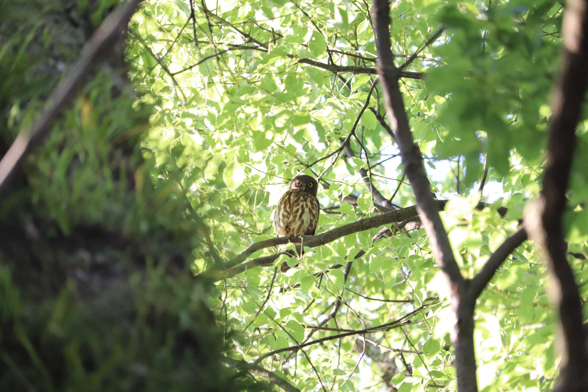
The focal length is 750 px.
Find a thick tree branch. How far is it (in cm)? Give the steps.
Position in the image: (319, 239)
Opposite edges: (196, 275), (502, 207)
Span in pixels = √((502 − 196)² + (275 − 207)²) = 313 px
Actual span ≈ 92.3 cm
Depth = focal length × actual span / span in pixels = 750 × 92.3 / 313 = 221.2 cm
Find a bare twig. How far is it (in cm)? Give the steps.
Position in the image: (351, 333)
Opposite edges: (254, 361), (437, 301)
Span in pixels = √((437 − 254)² + (361 − 301)²) = 193 px
Actual span ≈ 58.4 cm
Depth = focal length × actual span / span in pixels = 750 × 58.4 / 193 = 226.9 cm
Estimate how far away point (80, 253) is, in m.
1.278
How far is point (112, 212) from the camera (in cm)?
129.6
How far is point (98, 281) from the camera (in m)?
1.271
